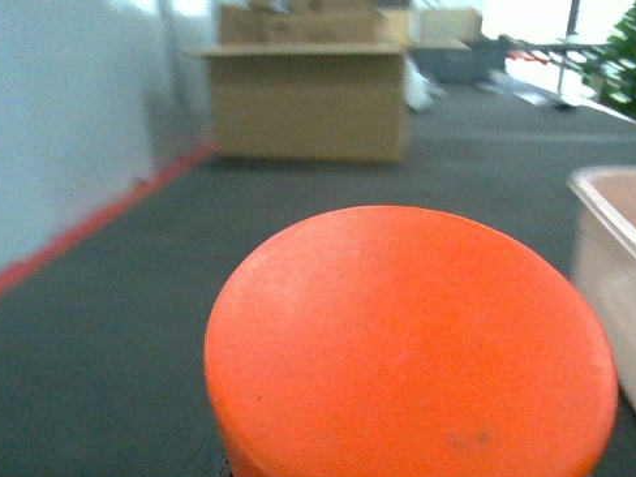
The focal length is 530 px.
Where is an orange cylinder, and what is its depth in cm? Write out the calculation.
Location: (412, 379)
Edge pixels: (230, 462), (607, 348)
Size in pixels = sqrt((607 - 230)^2 + (462 - 348)^2) = 394 px
Real size ≈ 4.8 cm
Depth = focal length * real size / size in pixels = 530 * 4.8 / 394 = 6.5 cm
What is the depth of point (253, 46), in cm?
112.1
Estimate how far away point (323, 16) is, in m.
1.043
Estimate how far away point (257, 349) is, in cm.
6.1
